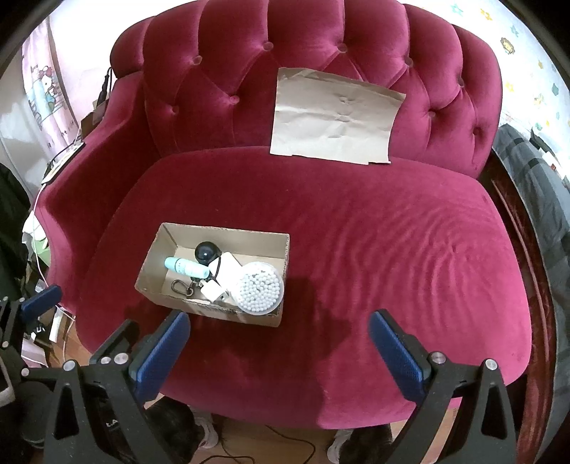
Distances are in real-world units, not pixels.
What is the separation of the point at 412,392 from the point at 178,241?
39.1cm

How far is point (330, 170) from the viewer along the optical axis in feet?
1.57

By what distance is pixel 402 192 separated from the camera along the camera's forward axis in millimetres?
433

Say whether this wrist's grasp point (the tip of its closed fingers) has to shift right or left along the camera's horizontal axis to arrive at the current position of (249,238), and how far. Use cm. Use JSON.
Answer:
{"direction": "left", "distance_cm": 4.9}

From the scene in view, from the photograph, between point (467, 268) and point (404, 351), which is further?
point (467, 268)

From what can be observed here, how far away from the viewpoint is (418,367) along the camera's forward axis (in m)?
0.07

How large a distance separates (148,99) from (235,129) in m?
0.31

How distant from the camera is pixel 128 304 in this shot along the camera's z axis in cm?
32.0

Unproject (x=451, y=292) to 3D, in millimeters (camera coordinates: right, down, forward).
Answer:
(315, 84, 312)

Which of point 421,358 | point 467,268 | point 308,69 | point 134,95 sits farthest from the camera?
point 134,95

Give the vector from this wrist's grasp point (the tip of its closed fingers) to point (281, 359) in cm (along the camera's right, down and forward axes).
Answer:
(-0.1, 12.1, 15.3)

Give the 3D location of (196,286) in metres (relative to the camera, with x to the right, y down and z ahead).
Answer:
(-0.138, 0.063, 0.335)

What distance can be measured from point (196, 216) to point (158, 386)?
0.39m

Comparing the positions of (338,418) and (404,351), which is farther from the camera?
(338,418)

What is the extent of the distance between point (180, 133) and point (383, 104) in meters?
0.57

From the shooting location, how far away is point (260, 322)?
0.29 m

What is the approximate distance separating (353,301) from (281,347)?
0.428 ft

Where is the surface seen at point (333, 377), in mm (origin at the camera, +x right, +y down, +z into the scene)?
(73, 183, 265)

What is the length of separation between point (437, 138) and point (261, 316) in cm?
64.4

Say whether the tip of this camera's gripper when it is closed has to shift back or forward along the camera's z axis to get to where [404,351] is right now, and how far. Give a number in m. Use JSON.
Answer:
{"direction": "back", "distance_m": 0.053}

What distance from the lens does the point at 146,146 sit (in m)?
0.53

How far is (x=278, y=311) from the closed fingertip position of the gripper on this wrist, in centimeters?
12.6

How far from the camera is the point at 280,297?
0.25 metres

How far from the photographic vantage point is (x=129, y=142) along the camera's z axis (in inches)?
18.04

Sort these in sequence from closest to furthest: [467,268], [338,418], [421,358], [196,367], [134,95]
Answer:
1. [421,358]
2. [338,418]
3. [196,367]
4. [467,268]
5. [134,95]

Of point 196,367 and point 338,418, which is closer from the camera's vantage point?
point 338,418

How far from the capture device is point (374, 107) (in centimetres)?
42.4
